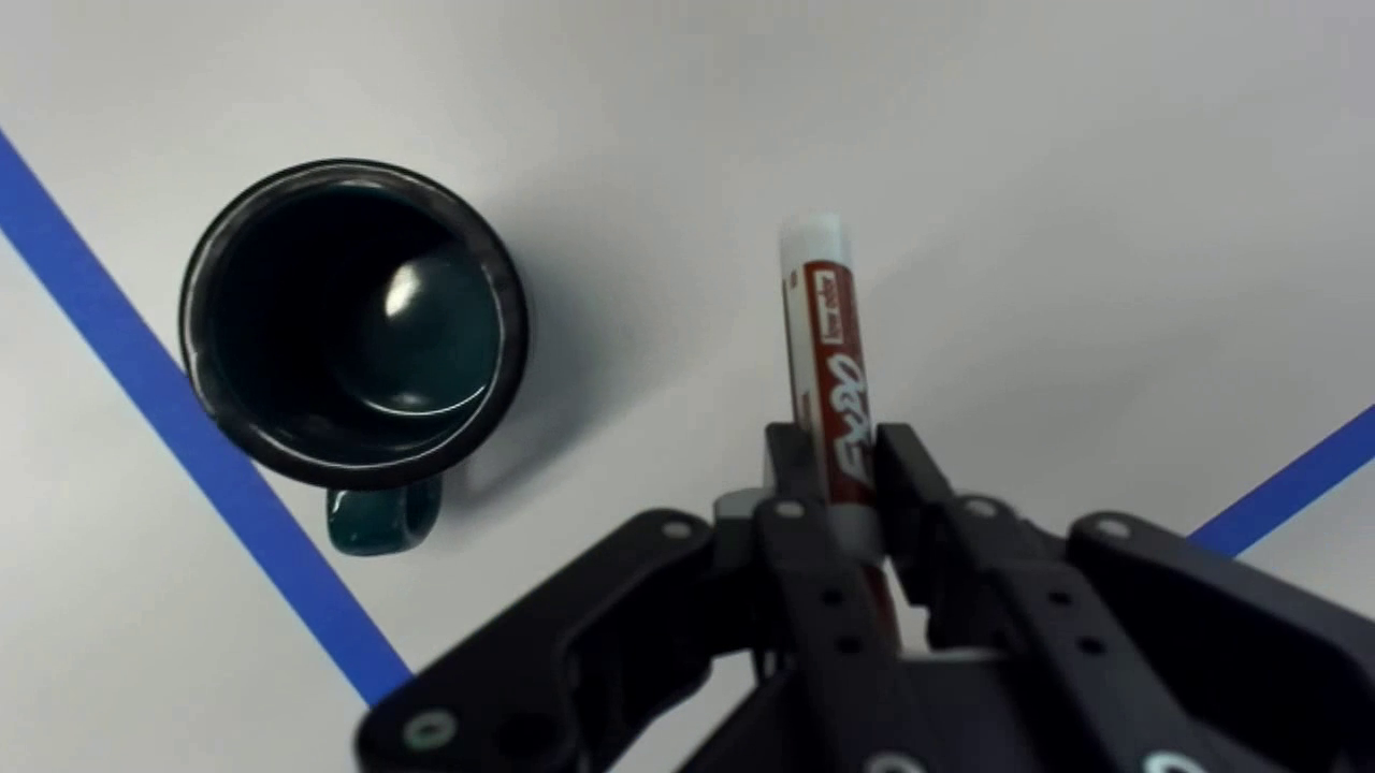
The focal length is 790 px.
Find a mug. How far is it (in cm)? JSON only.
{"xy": [356, 318], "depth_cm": 32.0}
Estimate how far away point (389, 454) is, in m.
0.252
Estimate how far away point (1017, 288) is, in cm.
35.9
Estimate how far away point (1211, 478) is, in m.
0.381
